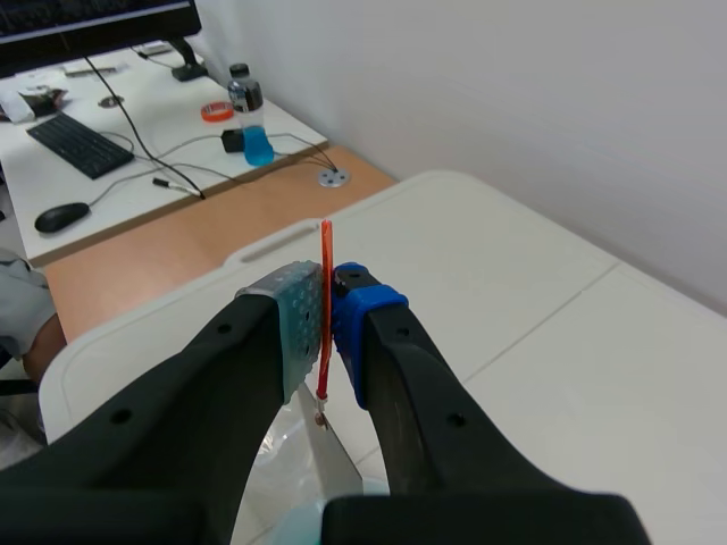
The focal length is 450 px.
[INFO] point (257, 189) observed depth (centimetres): 100.8
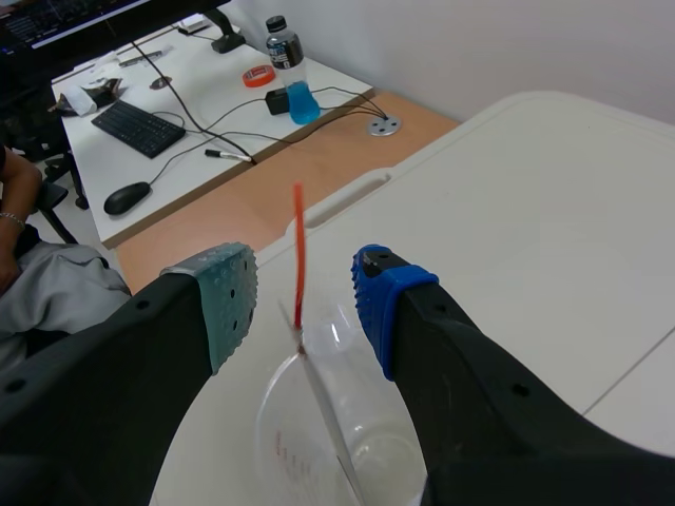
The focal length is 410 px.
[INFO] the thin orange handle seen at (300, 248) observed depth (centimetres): 38.8
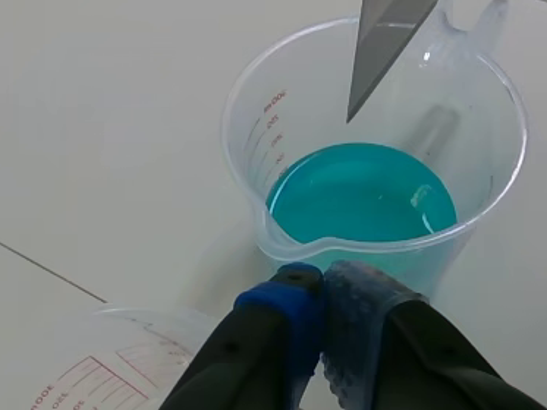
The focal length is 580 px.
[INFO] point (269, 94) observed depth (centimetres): 23.3
